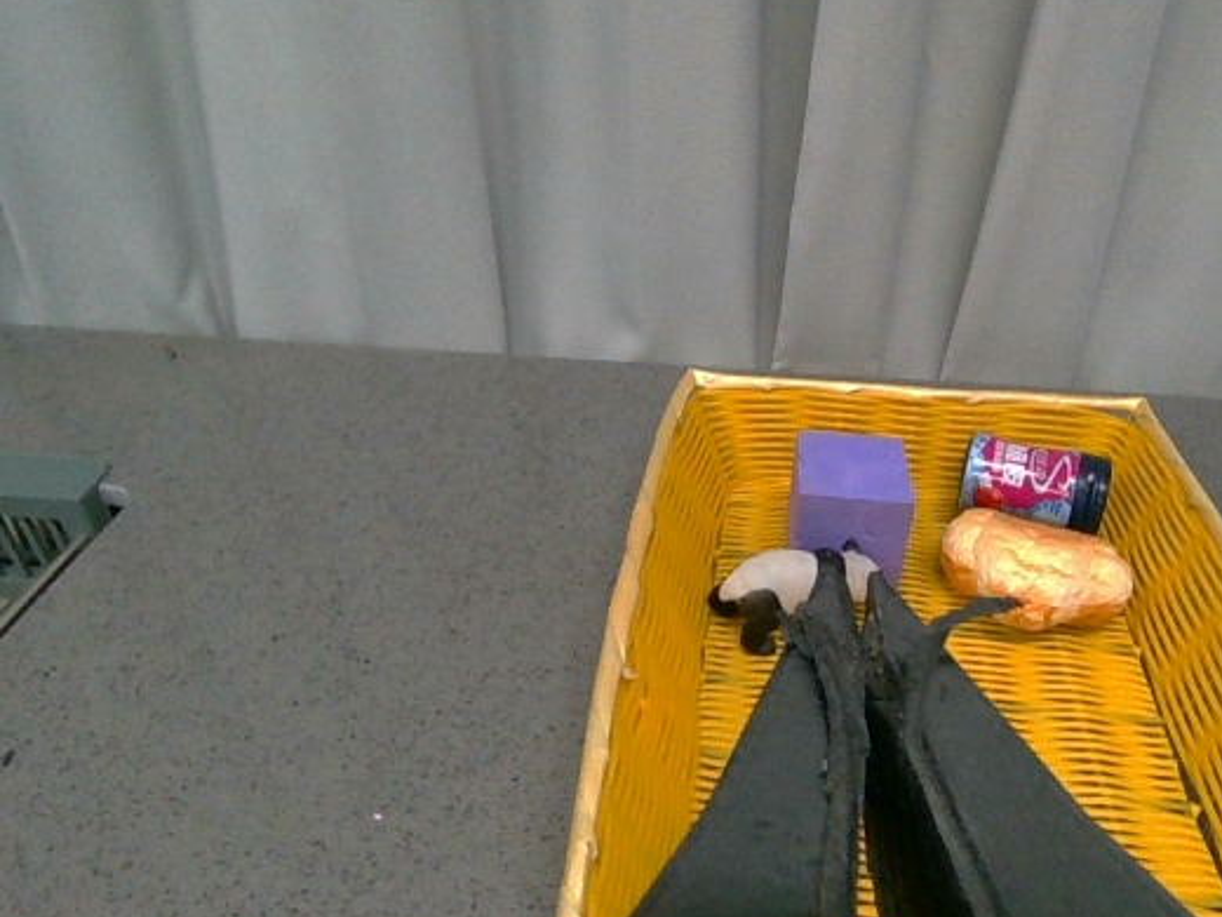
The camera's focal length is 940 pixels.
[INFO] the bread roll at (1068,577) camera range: 45.2 centimeters
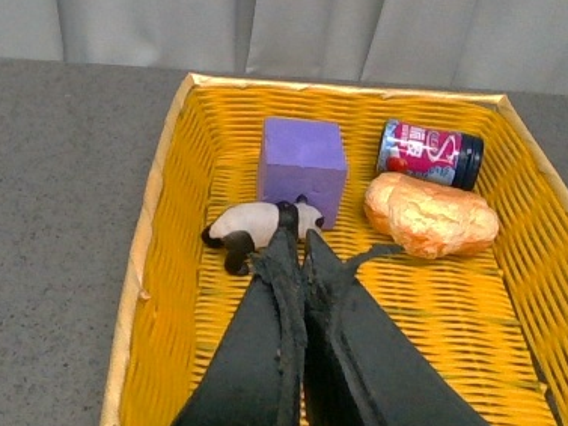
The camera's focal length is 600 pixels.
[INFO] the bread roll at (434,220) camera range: 41.1 centimeters
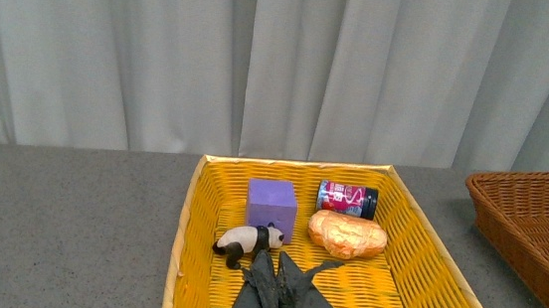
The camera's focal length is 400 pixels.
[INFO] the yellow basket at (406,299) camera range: 44.3 centimeters
